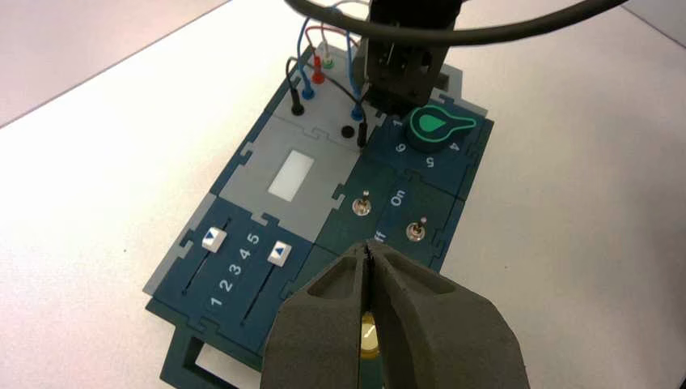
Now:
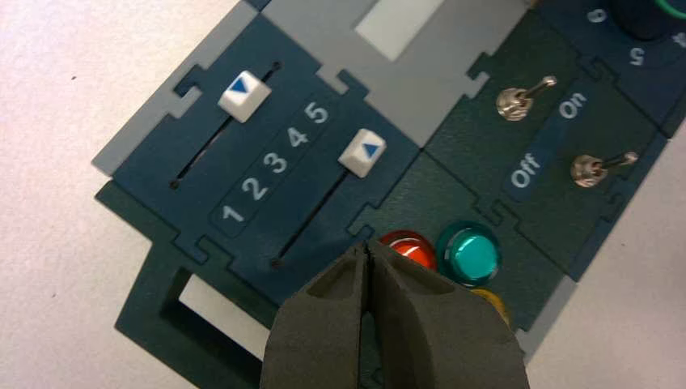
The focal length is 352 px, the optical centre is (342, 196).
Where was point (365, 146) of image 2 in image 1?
[276, 249]
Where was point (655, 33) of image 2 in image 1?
[435, 148]
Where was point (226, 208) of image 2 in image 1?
[212, 299]
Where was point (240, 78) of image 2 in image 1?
[209, 231]
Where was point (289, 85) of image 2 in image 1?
[237, 227]
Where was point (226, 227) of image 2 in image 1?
[213, 309]
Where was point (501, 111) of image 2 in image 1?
[355, 212]
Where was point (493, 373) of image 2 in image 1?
on the gripper
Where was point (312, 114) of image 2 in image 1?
[251, 239]
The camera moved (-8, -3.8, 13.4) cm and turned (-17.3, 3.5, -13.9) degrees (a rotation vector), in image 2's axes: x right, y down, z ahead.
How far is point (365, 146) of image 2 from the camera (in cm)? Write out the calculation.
In image 1: (276, 249)
Lens distortion: small
Corrected for the turn = (276, 249) rotated by (17.3, -3.5, 13.9) degrees = (255, 122)
Shift in x = 255 - 365 = -110 px
Pixels from centre = 255 - 342 = -87 px
Depth = (focal length * move right - pixels from centre * move ahead) / shift = (352 * (-8) - (-87) * 13.4) / (-110) = (-2816 - (-1165.8)) / (-110) = -1650.2 / (-110) = 15.0 cm
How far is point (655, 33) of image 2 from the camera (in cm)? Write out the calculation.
In image 1: (435, 148)
Lens distortion: small
Corrected for the turn = (435, 148) rotated by (17.3, -3.5, 13.9) degrees = (442, 58)
Shift in x = 442 - 655 = -213 px
Pixels from centre = 442 - 342 = 100 px
Depth = (focal length * move right - pixels from centre * move ahead) / shift = (352 * (-8) - 100 * 13.4) / (-213) = (-2816 - 1340) / (-213) = -4156 / (-213) = 19.5 cm
